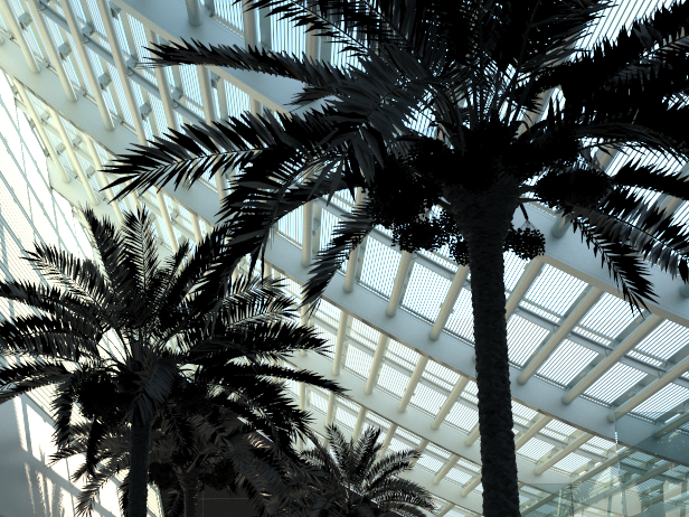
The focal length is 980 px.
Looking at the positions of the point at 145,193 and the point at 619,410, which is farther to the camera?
the point at 145,193

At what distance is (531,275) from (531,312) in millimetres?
1740

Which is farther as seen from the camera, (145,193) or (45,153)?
(45,153)

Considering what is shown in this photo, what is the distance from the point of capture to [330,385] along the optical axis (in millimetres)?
12440

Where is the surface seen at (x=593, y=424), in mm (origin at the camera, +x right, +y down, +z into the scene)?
(4826, 3204, 18423)

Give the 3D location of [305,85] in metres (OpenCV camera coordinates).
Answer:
(-0.50, -2.27, 13.47)

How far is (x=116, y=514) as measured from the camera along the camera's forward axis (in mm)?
24372

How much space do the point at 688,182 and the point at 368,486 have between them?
18495mm

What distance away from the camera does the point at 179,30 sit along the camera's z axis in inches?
553

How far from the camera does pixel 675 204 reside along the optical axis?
11.2 m

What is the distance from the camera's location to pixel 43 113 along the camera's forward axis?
23.8 metres

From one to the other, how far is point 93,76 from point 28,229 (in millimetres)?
4655

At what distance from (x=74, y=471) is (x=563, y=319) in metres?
9.47

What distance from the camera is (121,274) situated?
39.1ft

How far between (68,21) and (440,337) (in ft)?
28.0

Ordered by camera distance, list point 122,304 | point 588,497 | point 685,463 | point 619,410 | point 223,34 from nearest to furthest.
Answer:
1. point 685,463
2. point 588,497
3. point 122,304
4. point 223,34
5. point 619,410

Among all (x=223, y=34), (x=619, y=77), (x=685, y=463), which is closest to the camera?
(x=685, y=463)

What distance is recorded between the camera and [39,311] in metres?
20.6

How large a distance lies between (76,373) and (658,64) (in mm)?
6929

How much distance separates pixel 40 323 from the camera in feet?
40.6

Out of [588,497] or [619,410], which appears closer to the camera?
[588,497]

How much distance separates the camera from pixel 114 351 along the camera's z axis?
105 feet

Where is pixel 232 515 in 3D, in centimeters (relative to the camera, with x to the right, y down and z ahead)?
(-419, 950, 3568)
